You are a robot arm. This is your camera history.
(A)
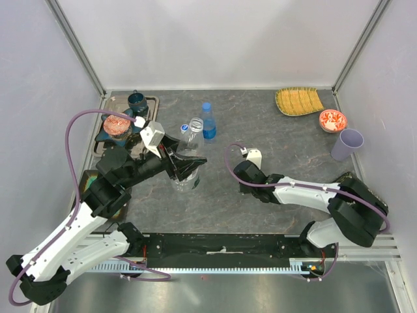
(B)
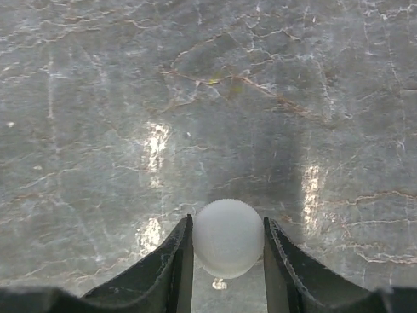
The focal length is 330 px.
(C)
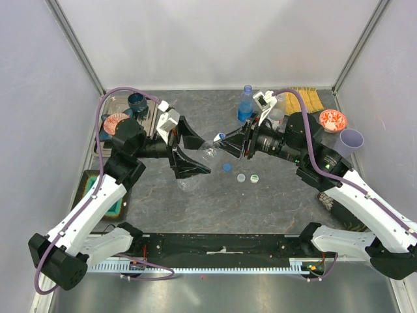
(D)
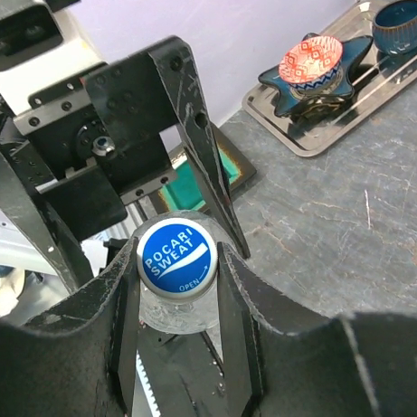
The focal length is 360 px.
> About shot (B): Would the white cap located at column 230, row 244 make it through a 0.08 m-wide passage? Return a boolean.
True
